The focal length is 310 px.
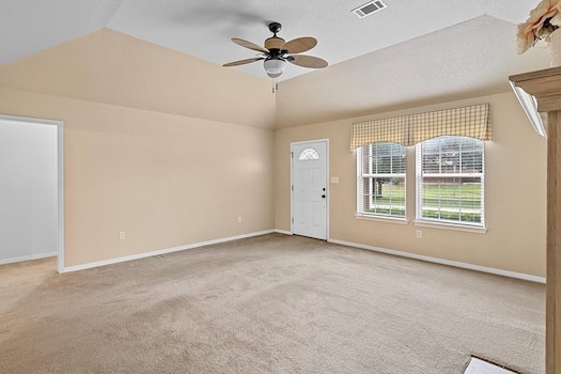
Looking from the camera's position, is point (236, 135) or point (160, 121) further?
point (236, 135)

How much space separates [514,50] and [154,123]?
4882mm

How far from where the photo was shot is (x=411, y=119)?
4.94 m

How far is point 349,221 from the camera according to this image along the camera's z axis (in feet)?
19.2

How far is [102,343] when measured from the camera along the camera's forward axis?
240cm

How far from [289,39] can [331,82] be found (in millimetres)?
1611

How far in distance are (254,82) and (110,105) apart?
2.28 m

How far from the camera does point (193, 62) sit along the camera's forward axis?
4148 mm

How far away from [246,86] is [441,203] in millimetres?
3630

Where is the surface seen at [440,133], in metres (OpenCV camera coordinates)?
(2.35, -0.80, 4.64)

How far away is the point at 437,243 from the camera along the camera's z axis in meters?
4.83

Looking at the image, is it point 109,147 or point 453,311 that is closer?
point 453,311

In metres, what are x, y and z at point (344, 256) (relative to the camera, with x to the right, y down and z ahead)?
(1.02, 1.11, 5.04)

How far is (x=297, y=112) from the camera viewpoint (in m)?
6.03

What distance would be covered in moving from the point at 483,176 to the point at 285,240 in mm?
3458

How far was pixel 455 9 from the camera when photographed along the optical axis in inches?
114

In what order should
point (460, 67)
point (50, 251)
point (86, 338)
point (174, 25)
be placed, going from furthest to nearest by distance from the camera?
point (50, 251), point (460, 67), point (174, 25), point (86, 338)

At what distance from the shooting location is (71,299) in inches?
126

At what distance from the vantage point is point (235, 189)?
628 centimetres

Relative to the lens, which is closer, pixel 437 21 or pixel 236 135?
pixel 437 21

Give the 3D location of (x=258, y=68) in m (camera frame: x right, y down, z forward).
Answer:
(-0.34, -1.77, 4.53)

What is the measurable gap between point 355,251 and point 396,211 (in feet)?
3.24

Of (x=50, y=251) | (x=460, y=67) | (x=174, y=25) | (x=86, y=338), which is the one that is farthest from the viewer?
(x=50, y=251)
